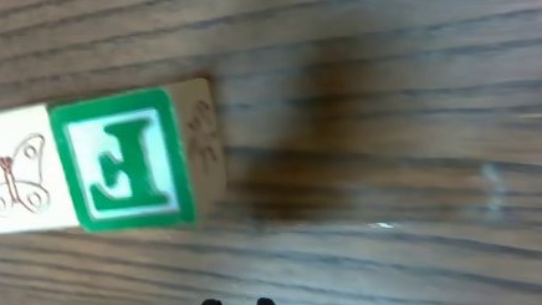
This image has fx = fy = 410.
[request] How big is the depth gap between the spot at pixel x=347, y=220 and the green letter cube @ x=128, y=159?
A: 5.6 cm B: 2.9 cm
[reply] B
[request] Compute the depth of the butterfly cube @ x=4, y=184 in camera coordinates.
A: 9.0 cm B: 4.6 cm
[reply] A
[request] What's the camera depth reading for the spot at pixel x=514, y=222?
A: 10.9 cm B: 20.5 cm C: 72.8 cm D: 38.6 cm
[reply] A
[request] The spot at pixel x=297, y=31 — depth?
A: 17.0 cm B: 10.4 cm
[reply] B
